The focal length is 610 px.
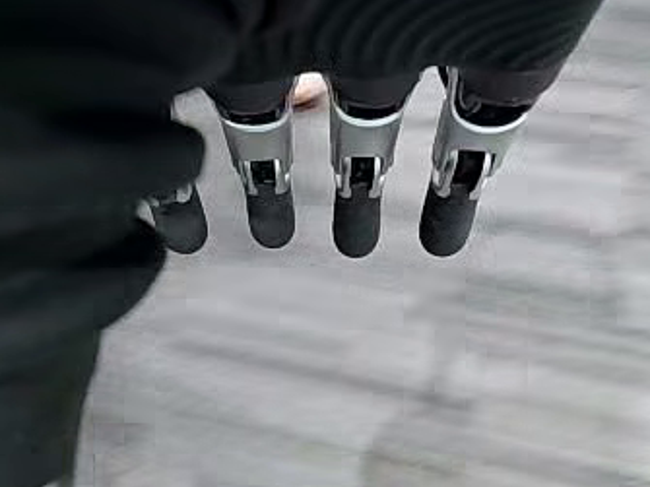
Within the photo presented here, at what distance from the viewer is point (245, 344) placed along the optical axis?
2.303 feet

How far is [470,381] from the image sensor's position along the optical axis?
2.133 feet

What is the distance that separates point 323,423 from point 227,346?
0.146 meters

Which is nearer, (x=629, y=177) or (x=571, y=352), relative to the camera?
(x=571, y=352)

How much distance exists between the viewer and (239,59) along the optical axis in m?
0.084

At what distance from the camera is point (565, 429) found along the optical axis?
615 mm

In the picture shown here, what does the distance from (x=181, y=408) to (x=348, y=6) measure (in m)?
0.653

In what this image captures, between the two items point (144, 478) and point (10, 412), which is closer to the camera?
point (10, 412)

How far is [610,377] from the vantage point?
638 millimetres

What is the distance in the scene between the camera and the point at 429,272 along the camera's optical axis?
28.45 inches

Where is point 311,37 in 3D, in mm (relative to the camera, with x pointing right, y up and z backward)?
(-2, 26, -83)

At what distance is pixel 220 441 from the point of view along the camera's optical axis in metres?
0.649

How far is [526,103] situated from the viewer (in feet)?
0.458

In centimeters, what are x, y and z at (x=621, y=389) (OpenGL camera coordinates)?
(30.9, -15.2, -63.1)

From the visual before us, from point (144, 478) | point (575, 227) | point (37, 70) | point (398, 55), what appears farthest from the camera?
point (575, 227)

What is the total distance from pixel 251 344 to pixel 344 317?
11.3 centimetres

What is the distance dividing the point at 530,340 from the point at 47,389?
660 millimetres

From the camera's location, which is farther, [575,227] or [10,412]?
[575,227]

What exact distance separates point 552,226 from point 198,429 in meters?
0.472

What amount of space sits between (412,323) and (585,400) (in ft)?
0.645

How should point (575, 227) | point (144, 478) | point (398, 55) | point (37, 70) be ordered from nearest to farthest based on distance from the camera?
point (37, 70), point (398, 55), point (144, 478), point (575, 227)

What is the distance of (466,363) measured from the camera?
0.661 m

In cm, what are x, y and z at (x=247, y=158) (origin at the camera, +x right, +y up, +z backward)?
(-2.0, 2.2, -16.4)
